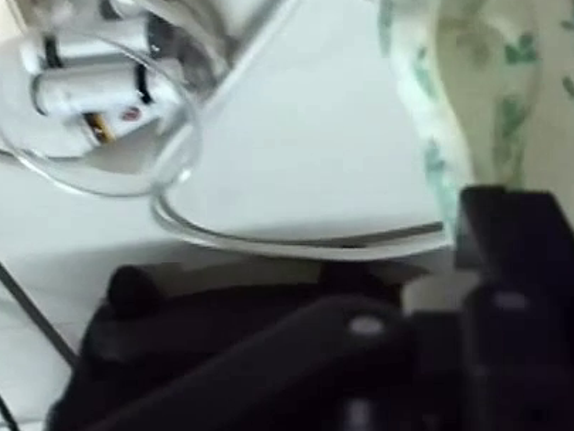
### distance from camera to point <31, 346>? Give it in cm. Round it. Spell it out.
eighty-six centimetres

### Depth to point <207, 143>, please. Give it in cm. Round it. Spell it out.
sixty-five centimetres

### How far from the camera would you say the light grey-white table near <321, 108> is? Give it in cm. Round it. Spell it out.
sixty-one centimetres

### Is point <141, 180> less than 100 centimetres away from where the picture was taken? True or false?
true

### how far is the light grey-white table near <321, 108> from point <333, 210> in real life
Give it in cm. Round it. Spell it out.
nine centimetres

